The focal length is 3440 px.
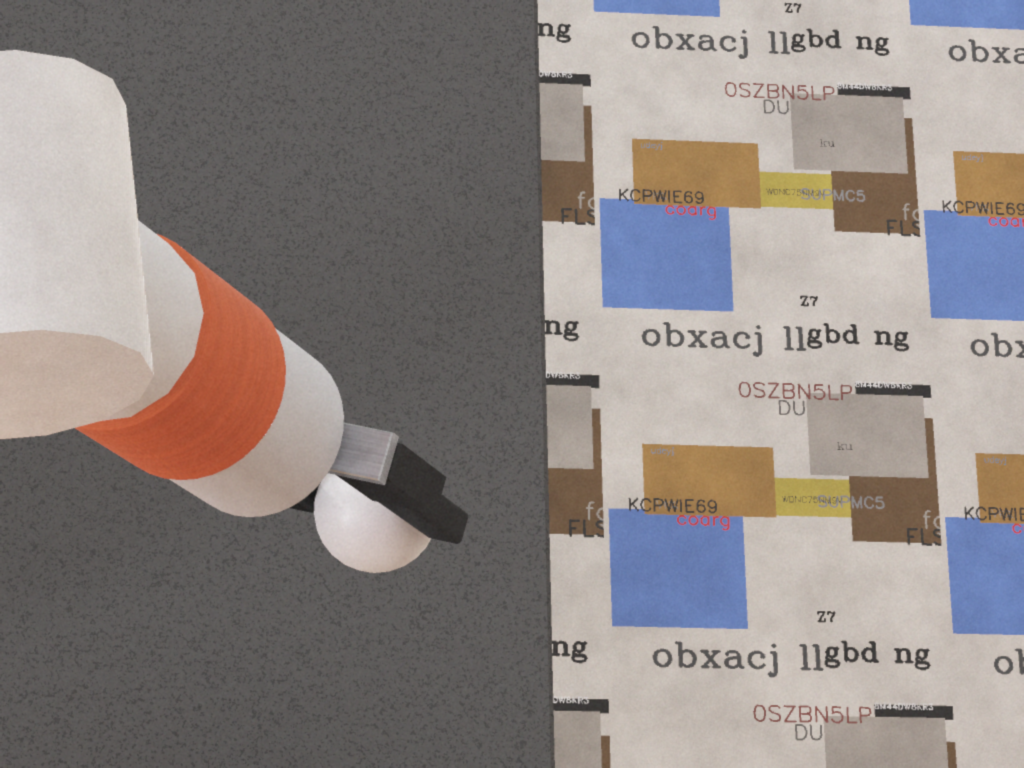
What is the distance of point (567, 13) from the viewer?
7.447 feet

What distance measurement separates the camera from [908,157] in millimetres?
2259

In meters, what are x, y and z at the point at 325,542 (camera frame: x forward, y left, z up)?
(1.182, 0.064, -0.054)

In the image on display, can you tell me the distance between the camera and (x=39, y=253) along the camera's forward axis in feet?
2.941

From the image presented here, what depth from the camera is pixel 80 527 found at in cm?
135.5

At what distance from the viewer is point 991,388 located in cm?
220.1

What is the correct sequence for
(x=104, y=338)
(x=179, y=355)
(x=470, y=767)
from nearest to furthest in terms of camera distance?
(x=104, y=338), (x=179, y=355), (x=470, y=767)

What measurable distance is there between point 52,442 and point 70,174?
0.467 meters

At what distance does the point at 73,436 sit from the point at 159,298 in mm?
416

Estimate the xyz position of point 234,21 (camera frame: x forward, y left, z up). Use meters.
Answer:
(1.449, 0.117, 0.153)

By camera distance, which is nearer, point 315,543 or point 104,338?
point 104,338

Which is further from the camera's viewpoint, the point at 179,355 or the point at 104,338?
the point at 179,355

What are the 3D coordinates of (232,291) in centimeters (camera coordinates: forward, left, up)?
(102.1, 8.3, 2.7)

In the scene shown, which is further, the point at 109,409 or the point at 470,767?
the point at 470,767

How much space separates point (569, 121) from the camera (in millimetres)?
2239

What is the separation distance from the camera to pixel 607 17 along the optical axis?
227.2cm

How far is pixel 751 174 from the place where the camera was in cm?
224.0

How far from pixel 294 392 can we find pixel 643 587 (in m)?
1.086

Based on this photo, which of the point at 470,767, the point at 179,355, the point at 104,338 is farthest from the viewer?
the point at 470,767

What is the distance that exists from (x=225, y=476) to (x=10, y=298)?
17.2 centimetres

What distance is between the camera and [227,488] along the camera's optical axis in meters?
1.059

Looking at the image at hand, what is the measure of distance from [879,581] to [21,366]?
4.232 feet

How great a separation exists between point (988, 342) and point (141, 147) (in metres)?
0.918
